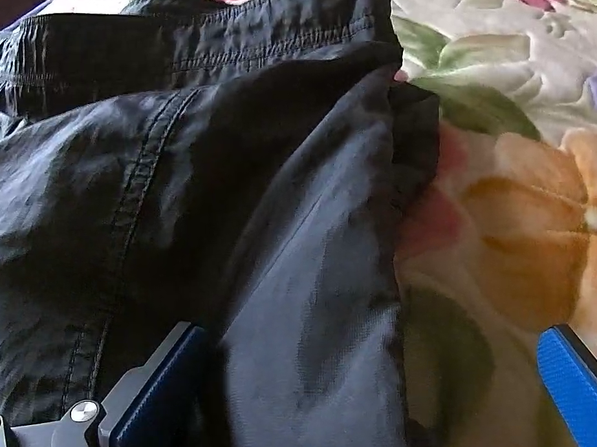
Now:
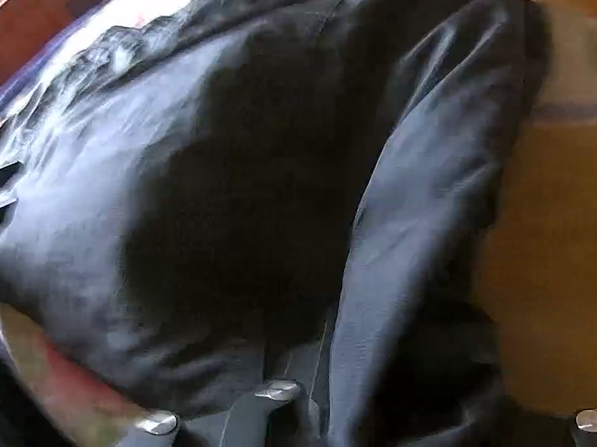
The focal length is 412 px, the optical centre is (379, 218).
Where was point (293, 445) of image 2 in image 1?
on the gripper
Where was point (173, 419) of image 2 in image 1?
on the gripper
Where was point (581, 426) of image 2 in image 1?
on the gripper
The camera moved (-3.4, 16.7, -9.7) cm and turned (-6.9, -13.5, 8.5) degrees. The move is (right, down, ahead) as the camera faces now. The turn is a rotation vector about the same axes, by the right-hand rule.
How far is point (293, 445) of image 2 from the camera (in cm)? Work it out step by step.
Same point in image 1: it moves with the camera, so can't triangulate
Estimated depth ≈ 7.2 cm
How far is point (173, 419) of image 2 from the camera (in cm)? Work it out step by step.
Same point in image 1: it moves with the camera, so can't triangulate
Estimated depth ≈ 6.7 cm
